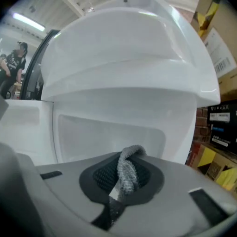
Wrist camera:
How far into the scene is the point at (140, 166), counting from the camera?
~2.6in

Between the point at (123, 167) and the point at (109, 169), what's the distance?
~0.7in

please estimate depth for the point at (109, 169)
~2.7in

